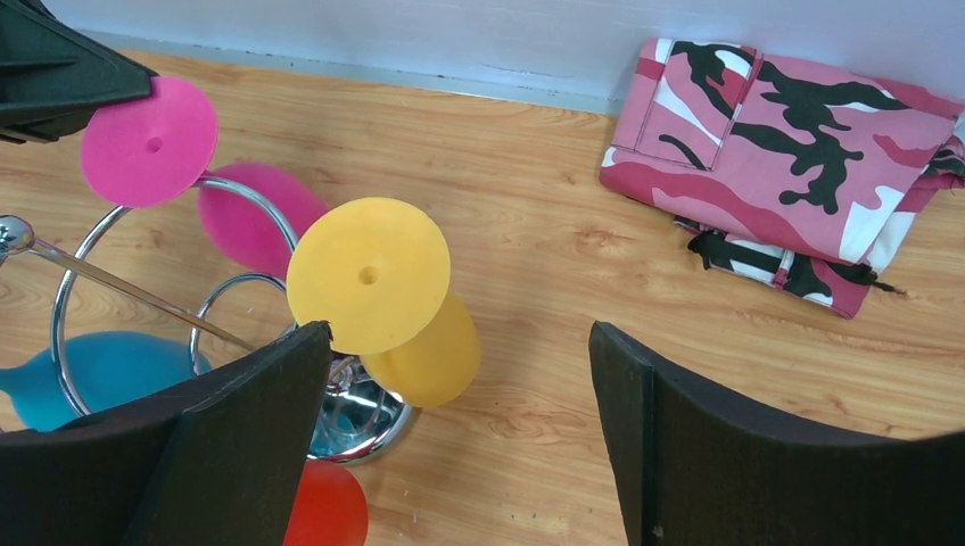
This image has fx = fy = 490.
my fingertips and the pink camouflage cloth @ [796, 154]: how far apart? Measure in m.
0.395
